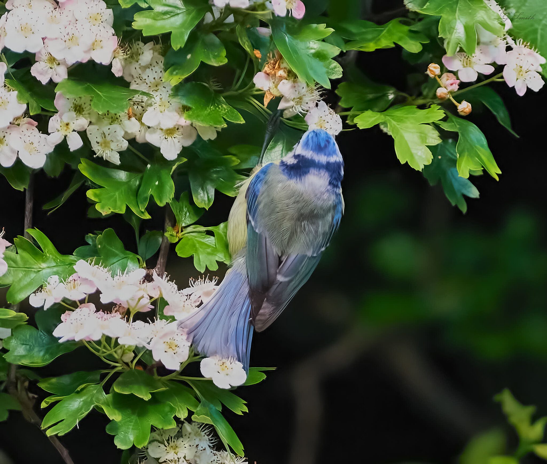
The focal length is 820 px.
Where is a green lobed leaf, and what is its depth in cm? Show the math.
Location: (380, 35)
Endpoints: (336, 31), (428, 39)
Size in pixels = sqrt((428 - 336)^2 + (39 - 31)^2) = 92 px
Real size: about 4.1 cm
Depth = focal length * real size / size in pixels = 820 * 4.1 / 92 = 36.5 cm
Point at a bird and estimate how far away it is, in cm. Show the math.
Location: (272, 245)
Endpoints: (210, 356), (329, 135)
Size in pixels = sqrt((329 - 210)^2 + (356 - 135)^2) = 251 px
Real size: about 10.8 cm
Depth = focal length * real size / size in pixels = 820 * 10.8 / 251 = 35.3 cm
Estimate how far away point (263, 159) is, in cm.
36.2
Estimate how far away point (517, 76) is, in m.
0.364
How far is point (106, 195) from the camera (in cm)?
34.0
